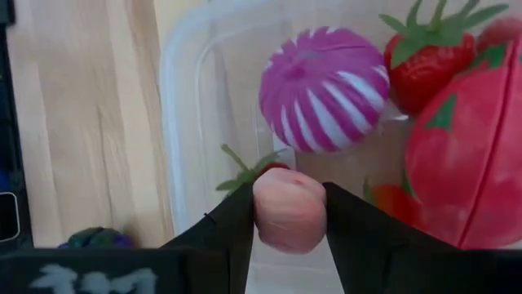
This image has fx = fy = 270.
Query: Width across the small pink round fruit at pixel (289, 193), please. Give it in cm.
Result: I'd say 2.4cm.
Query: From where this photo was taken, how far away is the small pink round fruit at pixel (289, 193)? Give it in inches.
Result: Estimated at 3.5in.
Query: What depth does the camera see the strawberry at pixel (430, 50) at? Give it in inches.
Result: Somewhere near 3.7in.
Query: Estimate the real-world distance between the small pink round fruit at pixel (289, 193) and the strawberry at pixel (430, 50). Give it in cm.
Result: 7.1cm or so.
